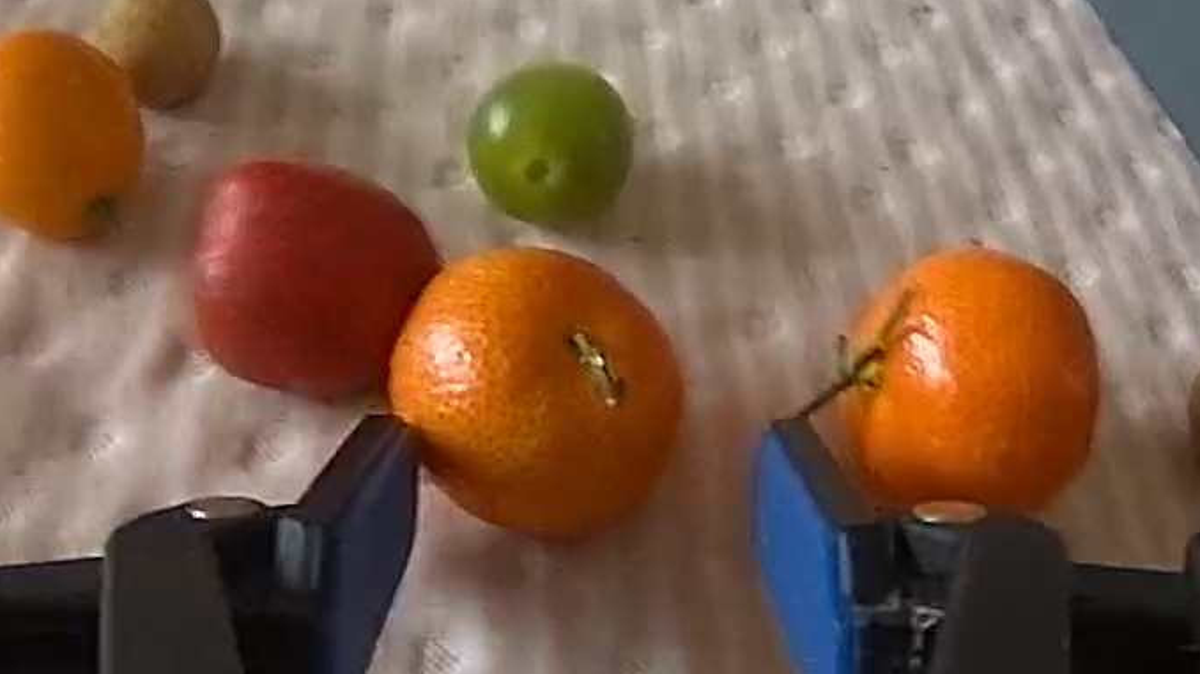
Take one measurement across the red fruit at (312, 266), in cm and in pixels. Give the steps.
Real size ≈ 3.1 cm
Edge pixels: (282, 390), (337, 170)
Size in pixels = sqrt((337 - 282)^2 + (390 - 170)^2) = 227 px
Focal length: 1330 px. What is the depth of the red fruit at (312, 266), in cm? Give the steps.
Depth = focal length * real size / size in pixels = 1330 * 3.1 / 227 = 18.2 cm
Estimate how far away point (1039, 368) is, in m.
0.164
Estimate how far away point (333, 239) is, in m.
0.175
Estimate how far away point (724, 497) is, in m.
0.183
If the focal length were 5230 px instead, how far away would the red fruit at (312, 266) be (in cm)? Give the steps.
Depth = focal length * real size / size in pixels = 5230 * 3.1 / 227 = 71.4 cm
